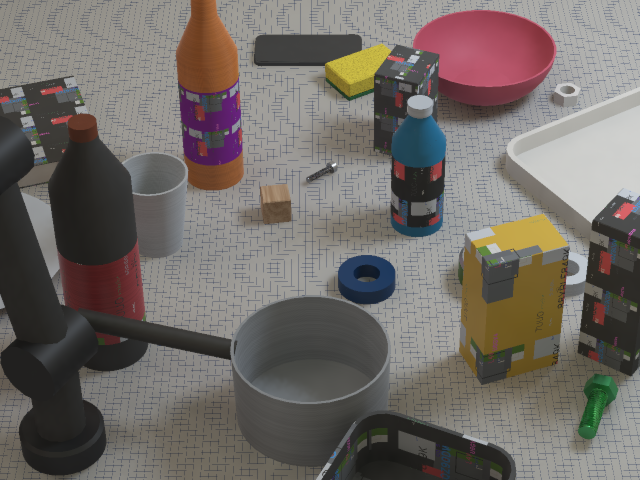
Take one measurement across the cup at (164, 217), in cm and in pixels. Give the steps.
Real span ≈ 12.6 cm
Endpoints: (152, 152), (171, 254)
Span in the image = √((171 − 152)² + (254 − 152)²) = 104 px
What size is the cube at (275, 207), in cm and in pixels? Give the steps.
Real span ≈ 4.7 cm
Endpoints: (274, 185), (277, 222)
Span in the image = √((277 − 274)² + (222 − 185)²) = 37 px
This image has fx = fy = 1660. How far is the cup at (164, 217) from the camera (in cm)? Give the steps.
Depth = focal length × real span ÷ span in the image = 1660 × 12.6 ÷ 104 = 201.1 cm
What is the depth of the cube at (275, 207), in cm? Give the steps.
Depth = focal length × real span ÷ span in the image = 1660 × 4.7 ÷ 37 = 210.9 cm
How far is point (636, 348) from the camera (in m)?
1.830
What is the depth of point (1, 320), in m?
1.942
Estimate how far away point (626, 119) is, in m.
2.237
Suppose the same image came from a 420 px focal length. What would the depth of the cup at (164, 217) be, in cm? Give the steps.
Depth = focal length × real span ÷ span in the image = 420 × 12.6 ÷ 104 = 50.9 cm
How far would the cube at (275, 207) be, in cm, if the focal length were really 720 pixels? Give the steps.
Depth = focal length × real span ÷ span in the image = 720 × 4.7 ÷ 37 = 91.5 cm
